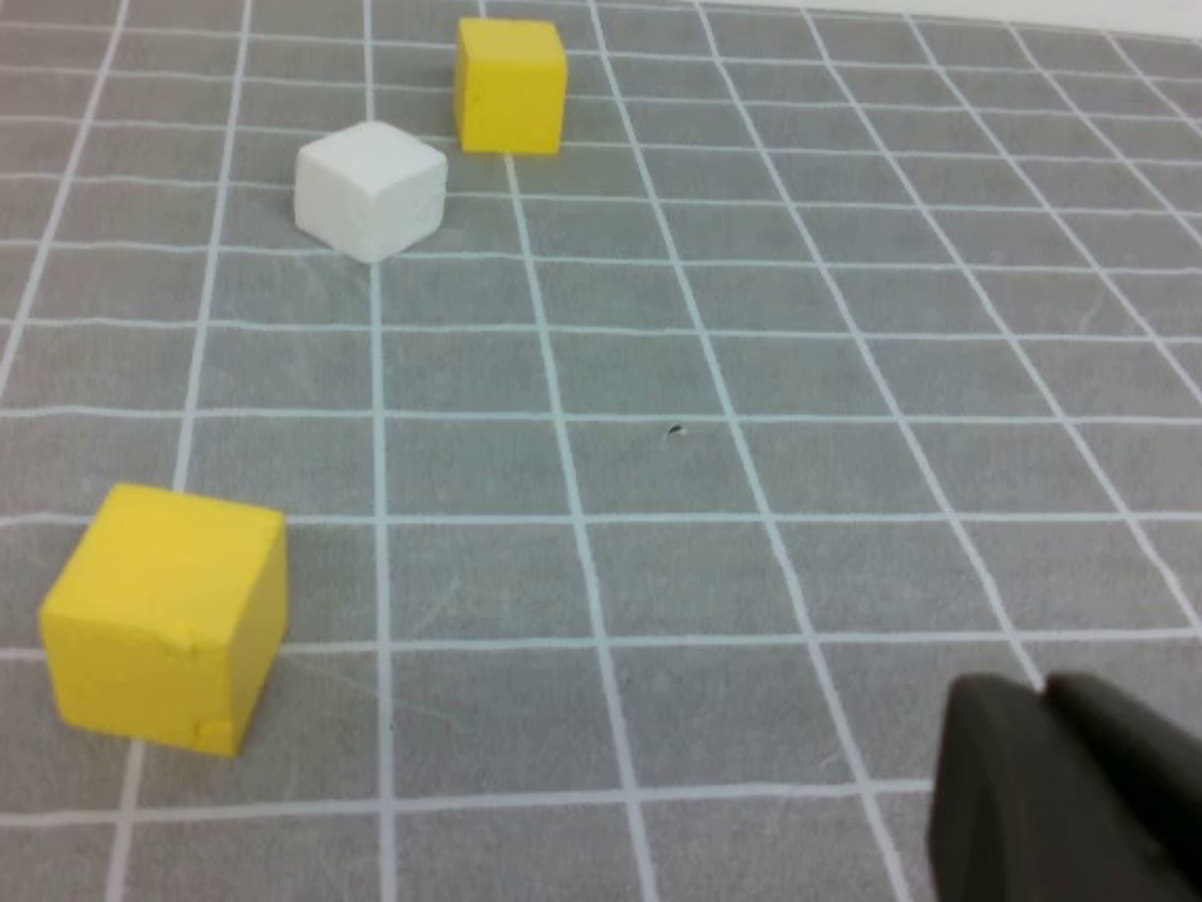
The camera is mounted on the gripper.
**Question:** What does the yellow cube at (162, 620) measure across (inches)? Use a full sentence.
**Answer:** To grasp the yellow cube at (162, 620), the gripper must open about 1.8 inches.

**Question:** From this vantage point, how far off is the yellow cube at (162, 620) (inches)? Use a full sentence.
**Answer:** Seen from the camera, the yellow cube at (162, 620) lies at a depth of 8.9 inches.

